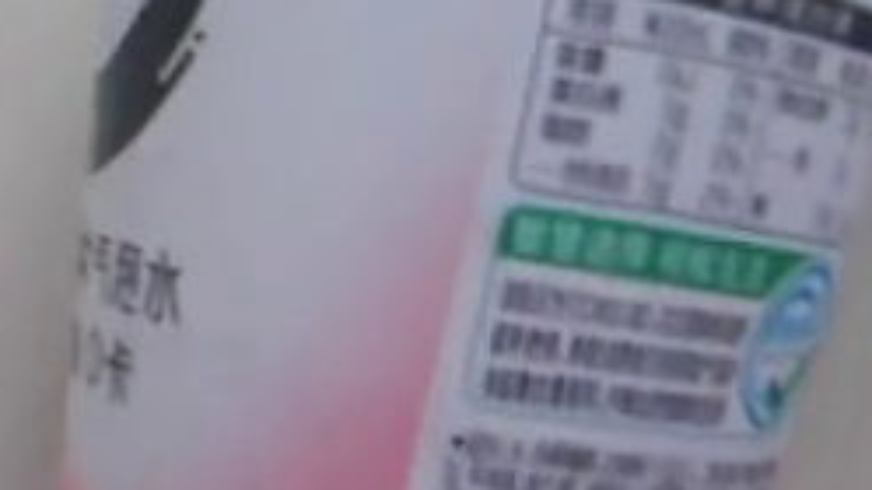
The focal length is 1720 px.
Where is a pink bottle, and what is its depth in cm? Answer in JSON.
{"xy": [386, 369], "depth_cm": 11.9}
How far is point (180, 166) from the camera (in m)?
0.126
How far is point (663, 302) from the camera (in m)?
0.119
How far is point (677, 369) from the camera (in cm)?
12.1
